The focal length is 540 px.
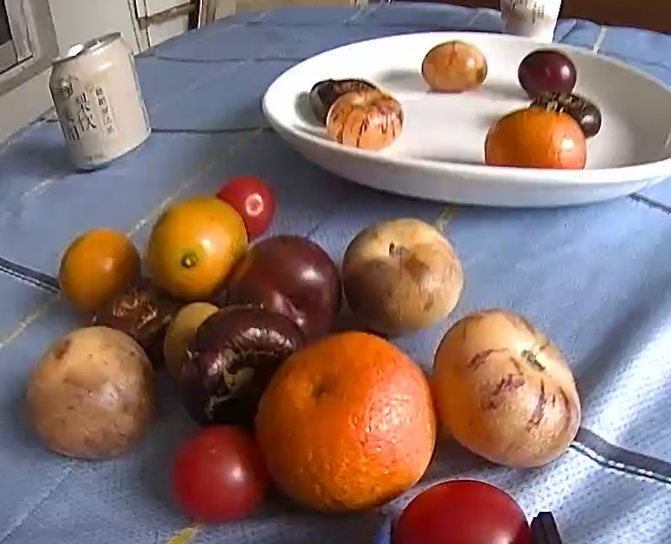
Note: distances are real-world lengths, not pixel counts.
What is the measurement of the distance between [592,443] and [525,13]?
48.2 cm

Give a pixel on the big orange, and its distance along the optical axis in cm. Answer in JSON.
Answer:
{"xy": [346, 422], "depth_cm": 11.9}

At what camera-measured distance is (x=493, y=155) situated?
23.1 centimetres

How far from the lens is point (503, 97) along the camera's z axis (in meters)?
0.35

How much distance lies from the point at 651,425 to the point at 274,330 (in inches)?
4.73

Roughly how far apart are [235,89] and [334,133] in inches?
8.71

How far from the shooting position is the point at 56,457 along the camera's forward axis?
6.43 inches

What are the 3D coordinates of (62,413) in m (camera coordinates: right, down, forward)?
(-0.086, 0.037, 0.146)

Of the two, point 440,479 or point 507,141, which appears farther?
point 507,141

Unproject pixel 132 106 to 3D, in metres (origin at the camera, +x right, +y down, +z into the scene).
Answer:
(-0.151, -0.124, 0.360)

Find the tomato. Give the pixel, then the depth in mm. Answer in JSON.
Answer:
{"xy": [461, 540], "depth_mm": 100}

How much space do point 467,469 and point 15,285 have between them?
0.26 metres

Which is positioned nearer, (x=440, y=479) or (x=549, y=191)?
(x=440, y=479)

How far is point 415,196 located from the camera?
0.772ft

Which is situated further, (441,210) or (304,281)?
(441,210)

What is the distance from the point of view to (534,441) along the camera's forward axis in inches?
4.73

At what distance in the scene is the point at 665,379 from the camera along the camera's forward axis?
0.15 metres

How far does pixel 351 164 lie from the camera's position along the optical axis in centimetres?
23.4

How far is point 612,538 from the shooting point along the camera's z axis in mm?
115
